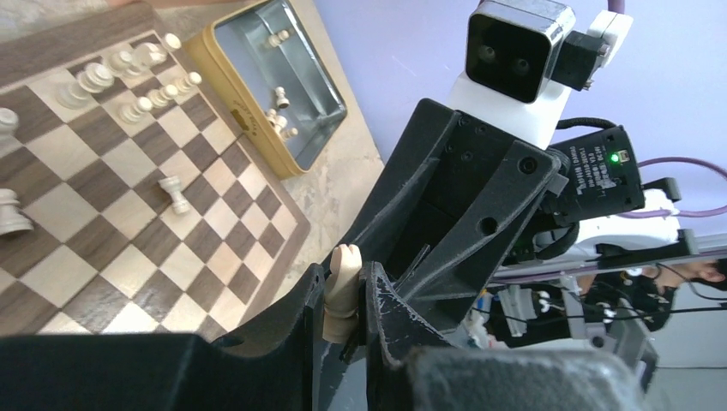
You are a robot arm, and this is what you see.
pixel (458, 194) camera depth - 7 in.
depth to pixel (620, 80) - 24 in.
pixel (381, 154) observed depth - 32 in.
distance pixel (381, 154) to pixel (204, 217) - 21 in.
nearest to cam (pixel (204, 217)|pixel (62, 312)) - Pixel (62, 312).
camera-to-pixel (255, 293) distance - 15 in.
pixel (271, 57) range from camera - 20 in.
